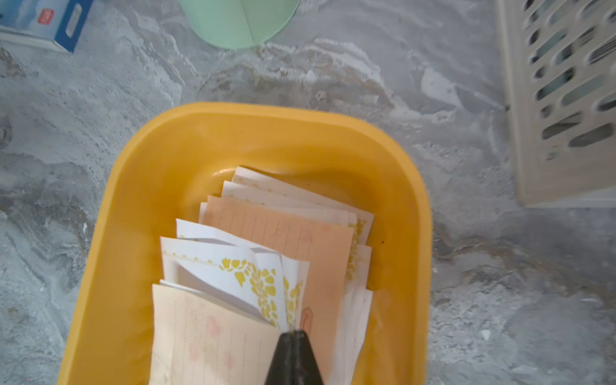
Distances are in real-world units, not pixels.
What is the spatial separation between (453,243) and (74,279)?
0.282m

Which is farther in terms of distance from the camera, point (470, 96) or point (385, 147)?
point (470, 96)

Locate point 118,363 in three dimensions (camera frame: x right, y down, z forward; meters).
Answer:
(-0.104, 0.087, 0.132)

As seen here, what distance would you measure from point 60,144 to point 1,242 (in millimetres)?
88

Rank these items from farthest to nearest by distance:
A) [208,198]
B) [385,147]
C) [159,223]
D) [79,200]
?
[79,200] > [208,198] > [159,223] > [385,147]

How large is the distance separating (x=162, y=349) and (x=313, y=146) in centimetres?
14.5

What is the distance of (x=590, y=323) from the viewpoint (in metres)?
0.165

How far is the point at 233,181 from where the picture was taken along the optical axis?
0.183m

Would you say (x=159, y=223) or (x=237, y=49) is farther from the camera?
(x=237, y=49)

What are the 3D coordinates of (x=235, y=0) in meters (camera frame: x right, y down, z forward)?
(-0.052, -0.126, 0.182)

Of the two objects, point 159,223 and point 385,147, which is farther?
point 159,223

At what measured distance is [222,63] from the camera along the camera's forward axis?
219mm

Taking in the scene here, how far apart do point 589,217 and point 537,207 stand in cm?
3.2

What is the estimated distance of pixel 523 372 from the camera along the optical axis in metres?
0.162

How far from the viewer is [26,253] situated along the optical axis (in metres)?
0.194

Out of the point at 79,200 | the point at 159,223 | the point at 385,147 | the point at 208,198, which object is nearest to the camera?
the point at 385,147

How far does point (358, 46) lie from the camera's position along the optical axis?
0.213 metres

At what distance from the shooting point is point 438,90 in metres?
0.201

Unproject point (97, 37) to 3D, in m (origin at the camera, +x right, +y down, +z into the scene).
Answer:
(-0.197, -0.135, 0.234)

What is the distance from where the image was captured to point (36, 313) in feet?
0.602

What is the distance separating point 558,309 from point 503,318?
0.033 m

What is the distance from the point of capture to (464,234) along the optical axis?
18.0 cm

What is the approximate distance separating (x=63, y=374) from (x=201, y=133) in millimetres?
129
